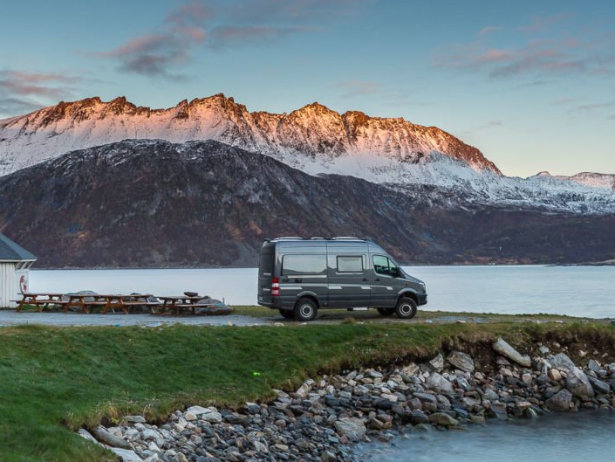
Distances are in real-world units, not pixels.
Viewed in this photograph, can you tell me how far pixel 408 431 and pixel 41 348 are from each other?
1088cm

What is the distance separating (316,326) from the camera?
28.9 metres

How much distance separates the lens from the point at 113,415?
17.5 m

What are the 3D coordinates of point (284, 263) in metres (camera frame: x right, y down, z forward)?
(-0.93, 1.35, 32.08)

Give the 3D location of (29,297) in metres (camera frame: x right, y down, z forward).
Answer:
(-14.07, 3.36, 39.58)

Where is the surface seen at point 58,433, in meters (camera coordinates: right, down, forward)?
(-4.62, 3.77, 14.56)

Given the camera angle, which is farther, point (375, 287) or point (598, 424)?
point (375, 287)

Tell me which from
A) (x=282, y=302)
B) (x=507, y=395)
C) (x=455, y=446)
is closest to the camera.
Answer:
(x=455, y=446)

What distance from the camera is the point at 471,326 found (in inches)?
1148

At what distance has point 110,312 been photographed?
3787 centimetres

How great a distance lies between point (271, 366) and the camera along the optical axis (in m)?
24.7

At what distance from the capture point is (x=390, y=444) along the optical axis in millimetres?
21672

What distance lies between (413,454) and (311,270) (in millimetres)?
12541

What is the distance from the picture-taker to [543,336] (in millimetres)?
29059

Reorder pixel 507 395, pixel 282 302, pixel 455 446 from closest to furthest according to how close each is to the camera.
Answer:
pixel 455 446, pixel 507 395, pixel 282 302

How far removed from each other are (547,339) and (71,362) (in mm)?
17463

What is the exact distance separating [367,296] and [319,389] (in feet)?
29.8

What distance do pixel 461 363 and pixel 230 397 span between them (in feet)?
30.6

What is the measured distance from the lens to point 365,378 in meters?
25.6

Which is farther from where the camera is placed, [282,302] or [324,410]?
[282,302]

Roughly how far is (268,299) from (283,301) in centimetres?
72

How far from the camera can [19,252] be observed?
41.8 meters

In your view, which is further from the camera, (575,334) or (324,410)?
(575,334)
